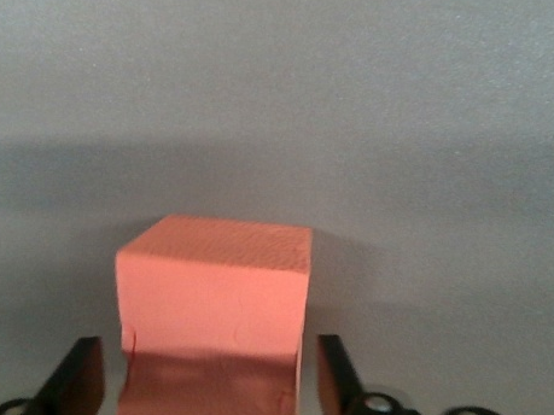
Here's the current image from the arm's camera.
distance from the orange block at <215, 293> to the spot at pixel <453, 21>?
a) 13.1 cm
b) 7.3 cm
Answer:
a)
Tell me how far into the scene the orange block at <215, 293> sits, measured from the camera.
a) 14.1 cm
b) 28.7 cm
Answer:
a)
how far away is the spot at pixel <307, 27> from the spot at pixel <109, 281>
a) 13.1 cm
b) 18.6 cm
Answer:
a)
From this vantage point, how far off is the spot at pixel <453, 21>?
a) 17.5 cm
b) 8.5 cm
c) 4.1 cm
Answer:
a)
